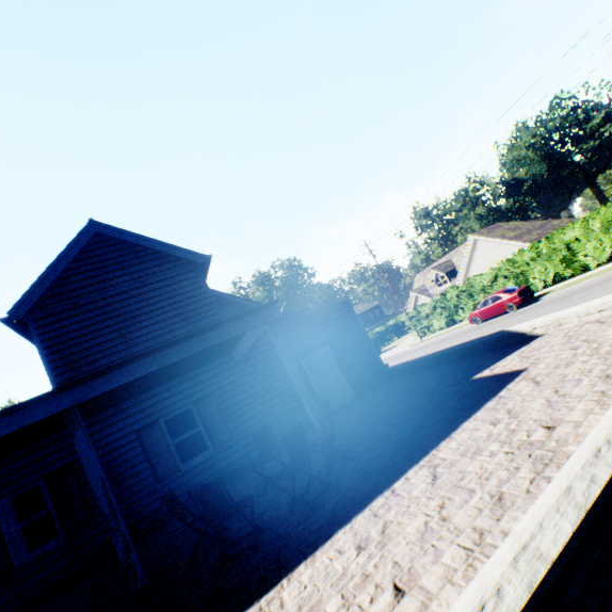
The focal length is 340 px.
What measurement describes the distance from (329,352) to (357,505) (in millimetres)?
8080

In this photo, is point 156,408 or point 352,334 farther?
point 352,334

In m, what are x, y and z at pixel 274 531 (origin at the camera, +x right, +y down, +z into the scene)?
(-0.47, 3.33, 5.04)

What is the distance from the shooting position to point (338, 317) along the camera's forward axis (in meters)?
13.8

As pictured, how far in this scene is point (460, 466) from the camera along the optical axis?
13.3 feet

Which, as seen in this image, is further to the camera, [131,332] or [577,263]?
[577,263]

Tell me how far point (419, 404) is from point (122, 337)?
899cm

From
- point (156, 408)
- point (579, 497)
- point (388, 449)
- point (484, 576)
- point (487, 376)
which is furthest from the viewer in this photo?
point (156, 408)

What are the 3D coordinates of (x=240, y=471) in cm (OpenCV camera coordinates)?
(-204, 515, 1060)

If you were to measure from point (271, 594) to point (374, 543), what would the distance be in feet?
4.00

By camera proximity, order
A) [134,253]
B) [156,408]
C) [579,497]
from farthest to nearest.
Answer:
[134,253], [156,408], [579,497]

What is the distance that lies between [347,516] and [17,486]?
9232mm

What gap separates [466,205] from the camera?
78.5m

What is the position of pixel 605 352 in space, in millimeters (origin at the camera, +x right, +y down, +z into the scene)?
(4468, 699, 5021)

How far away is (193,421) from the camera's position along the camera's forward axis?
11.0 m

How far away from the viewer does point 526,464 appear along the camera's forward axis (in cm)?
342

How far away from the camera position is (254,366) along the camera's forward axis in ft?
39.1

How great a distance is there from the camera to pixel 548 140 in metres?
71.5

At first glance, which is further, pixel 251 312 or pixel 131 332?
pixel 131 332

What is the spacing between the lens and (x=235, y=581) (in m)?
4.22

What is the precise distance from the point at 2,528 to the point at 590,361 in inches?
508

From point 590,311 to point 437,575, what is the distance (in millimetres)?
6641

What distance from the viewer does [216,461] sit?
34.5ft
